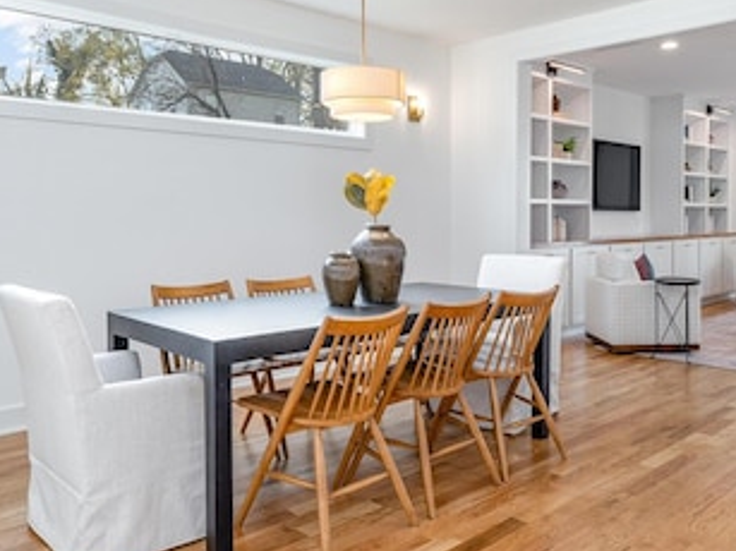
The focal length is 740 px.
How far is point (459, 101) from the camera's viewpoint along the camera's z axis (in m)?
6.52

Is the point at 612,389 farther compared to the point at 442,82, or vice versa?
the point at 442,82

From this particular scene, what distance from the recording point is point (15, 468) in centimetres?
349

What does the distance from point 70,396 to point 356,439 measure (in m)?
1.18

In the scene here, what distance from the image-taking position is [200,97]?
4.85 metres

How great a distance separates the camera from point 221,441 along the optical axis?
2583 millimetres

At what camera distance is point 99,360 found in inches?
118

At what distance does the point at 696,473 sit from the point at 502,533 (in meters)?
1.15

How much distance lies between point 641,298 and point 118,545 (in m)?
4.85

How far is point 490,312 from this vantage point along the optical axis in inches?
129

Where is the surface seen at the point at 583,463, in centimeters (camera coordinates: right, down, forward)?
(100, 86, 356)

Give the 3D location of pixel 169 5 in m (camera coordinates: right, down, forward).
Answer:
(-1.25, -1.70, 4.52)

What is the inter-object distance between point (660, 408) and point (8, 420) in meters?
3.68

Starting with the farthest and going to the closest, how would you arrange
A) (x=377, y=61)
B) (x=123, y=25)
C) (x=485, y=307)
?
(x=377, y=61), (x=123, y=25), (x=485, y=307)

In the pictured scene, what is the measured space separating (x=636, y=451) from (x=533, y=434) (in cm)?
51

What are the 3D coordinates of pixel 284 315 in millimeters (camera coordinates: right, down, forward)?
(-351, 156, 3138)

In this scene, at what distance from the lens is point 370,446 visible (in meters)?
3.53

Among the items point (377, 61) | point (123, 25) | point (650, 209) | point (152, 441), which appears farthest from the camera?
point (650, 209)

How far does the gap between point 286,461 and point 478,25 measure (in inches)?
151

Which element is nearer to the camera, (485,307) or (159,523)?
(159,523)

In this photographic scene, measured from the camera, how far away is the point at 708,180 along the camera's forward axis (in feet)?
32.6

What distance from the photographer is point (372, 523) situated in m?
2.90

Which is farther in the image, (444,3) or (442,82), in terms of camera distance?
(442,82)
